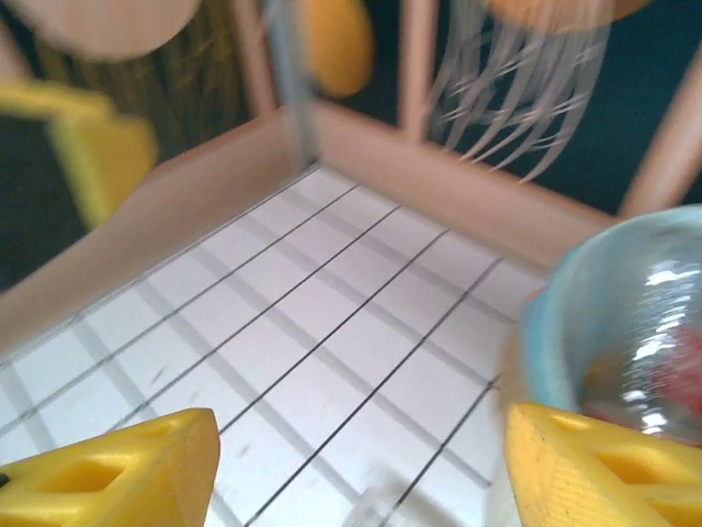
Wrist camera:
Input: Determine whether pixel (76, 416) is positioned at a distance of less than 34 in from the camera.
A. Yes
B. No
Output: A
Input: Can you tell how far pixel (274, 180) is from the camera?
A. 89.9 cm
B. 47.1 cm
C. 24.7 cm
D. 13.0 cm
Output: A
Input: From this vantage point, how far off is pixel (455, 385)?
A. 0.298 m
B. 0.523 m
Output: B
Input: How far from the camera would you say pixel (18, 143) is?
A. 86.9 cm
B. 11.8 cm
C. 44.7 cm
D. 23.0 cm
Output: B
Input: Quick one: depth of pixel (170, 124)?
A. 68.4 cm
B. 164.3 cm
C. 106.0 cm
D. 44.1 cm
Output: A
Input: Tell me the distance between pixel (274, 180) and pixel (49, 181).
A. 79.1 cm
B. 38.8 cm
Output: A
